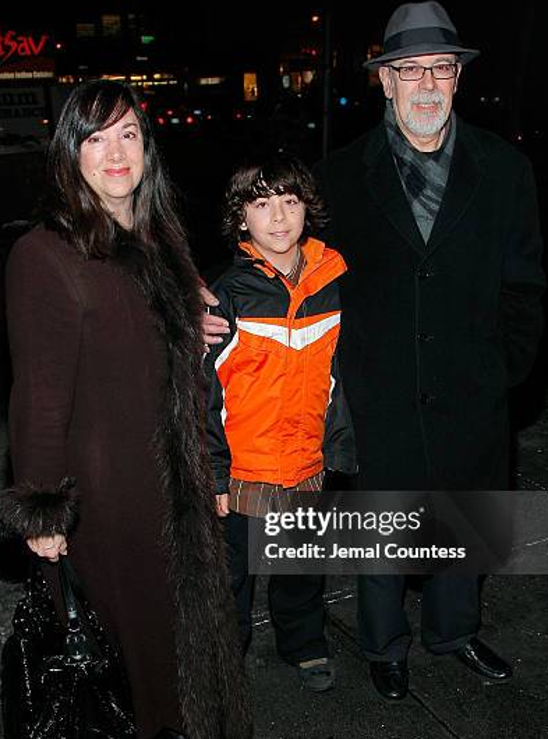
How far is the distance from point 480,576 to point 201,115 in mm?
36130

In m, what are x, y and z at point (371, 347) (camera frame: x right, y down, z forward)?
(0.37, -0.08, 3.26)

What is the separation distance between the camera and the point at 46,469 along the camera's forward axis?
2.55 metres

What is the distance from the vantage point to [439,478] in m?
3.37

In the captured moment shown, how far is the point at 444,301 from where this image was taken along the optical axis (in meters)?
3.17

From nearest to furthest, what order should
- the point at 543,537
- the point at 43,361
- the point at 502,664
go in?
the point at 43,361, the point at 502,664, the point at 543,537

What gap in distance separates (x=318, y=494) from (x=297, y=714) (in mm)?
889

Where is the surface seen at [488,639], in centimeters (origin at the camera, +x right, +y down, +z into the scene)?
(98, 123, 393)

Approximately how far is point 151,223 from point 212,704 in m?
1.64

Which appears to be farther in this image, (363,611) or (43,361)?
(363,611)

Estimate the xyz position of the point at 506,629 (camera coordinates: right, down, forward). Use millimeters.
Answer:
(1082, 1208, 3986)

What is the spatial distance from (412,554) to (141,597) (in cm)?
135

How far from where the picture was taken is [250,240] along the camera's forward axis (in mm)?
3164

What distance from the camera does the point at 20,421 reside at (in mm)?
2513

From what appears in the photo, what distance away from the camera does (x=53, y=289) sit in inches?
96.6

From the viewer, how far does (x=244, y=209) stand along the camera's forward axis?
3100mm

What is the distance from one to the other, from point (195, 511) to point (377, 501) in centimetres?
102

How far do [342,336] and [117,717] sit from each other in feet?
5.08

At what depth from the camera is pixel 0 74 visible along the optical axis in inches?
490

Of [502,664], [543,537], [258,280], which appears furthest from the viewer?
[543,537]

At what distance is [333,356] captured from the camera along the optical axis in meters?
3.30

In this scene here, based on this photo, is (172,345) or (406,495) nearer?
(172,345)

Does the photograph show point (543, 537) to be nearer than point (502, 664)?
No
